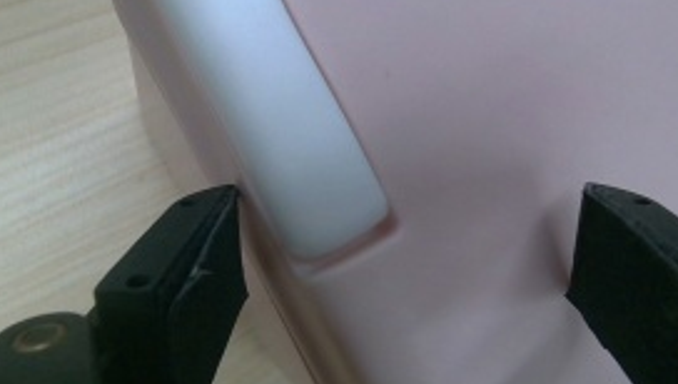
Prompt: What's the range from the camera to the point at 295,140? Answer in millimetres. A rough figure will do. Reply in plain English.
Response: Looks like 89 mm.

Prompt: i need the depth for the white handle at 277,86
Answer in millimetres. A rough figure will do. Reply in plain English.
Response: It's about 89 mm away.

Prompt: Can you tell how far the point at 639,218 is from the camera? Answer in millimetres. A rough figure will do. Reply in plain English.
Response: The point at 639,218 sits about 83 mm away.

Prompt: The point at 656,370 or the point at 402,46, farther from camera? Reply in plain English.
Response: The point at 402,46, by depth.

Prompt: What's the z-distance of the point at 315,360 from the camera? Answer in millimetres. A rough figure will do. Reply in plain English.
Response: The point at 315,360 sits about 99 mm away.

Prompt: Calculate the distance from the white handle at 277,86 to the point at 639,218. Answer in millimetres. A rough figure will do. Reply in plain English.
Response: Close to 61 mm.

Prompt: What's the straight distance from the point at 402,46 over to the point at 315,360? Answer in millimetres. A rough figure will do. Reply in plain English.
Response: approx 60 mm

